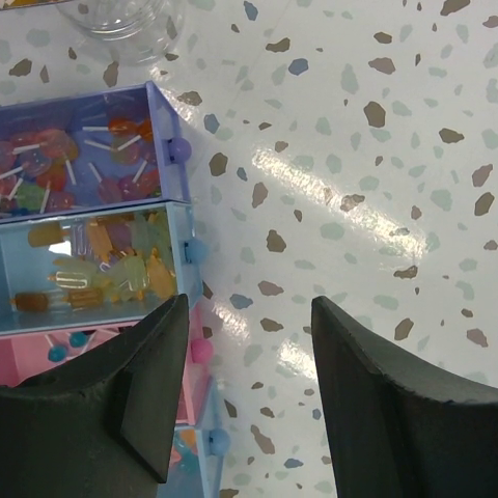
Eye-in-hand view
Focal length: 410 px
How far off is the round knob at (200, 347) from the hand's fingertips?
Around 16.5 centimetres, I'd say.
